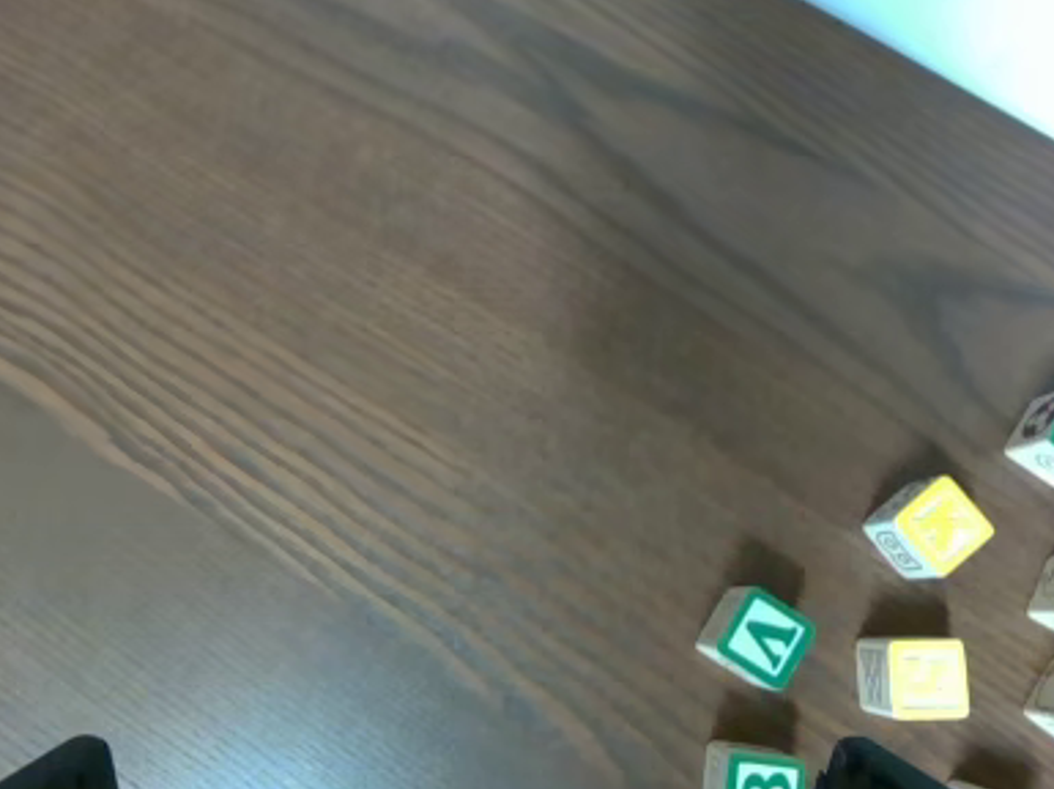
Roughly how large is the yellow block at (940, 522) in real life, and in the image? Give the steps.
Actual span ≈ 3.0 cm
Edges: (919, 497), (968, 555)
Span in the image = √((968 - 919)² + (555 - 497)²) = 76 px
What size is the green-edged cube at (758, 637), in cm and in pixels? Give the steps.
Actual span ≈ 3.6 cm
Edges: (716, 612), (798, 661)
Span in the image = √((798 - 716)² + (661 - 612)²) = 96 px
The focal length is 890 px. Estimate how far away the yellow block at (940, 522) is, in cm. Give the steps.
Distance = focal length · actual span / span in the image = 890 · 3.0 / 76 = 35.1 cm
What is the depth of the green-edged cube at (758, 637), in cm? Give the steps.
Distance = focal length · actual span / span in the image = 890 · 3.6 / 96 = 33.4 cm
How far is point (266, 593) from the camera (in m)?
0.377
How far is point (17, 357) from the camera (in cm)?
39.2
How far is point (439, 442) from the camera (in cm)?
38.7
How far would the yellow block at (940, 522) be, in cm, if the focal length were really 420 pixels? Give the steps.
Distance = focal length · actual span / span in the image = 420 · 3.0 / 76 = 16.6 cm
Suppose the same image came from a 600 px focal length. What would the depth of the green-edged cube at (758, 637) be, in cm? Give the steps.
Distance = focal length · actual span / span in the image = 600 · 3.6 / 96 = 22.5 cm
